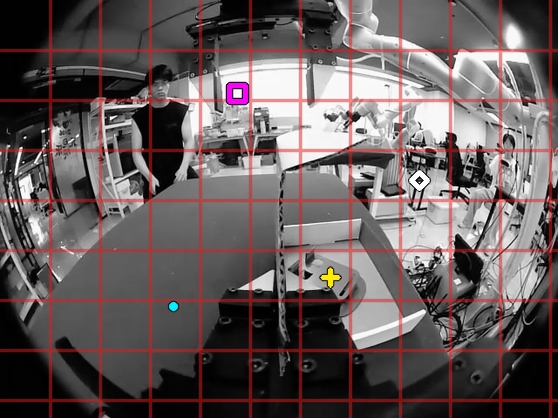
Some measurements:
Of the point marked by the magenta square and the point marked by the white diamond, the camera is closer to the point marked by the white diamond.
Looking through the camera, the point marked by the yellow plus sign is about 19 centimeters away.
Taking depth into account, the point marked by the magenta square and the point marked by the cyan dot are 514 centimeters apart.
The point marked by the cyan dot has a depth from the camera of 18 centimeters.
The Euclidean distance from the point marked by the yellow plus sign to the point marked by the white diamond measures 217 centimeters.
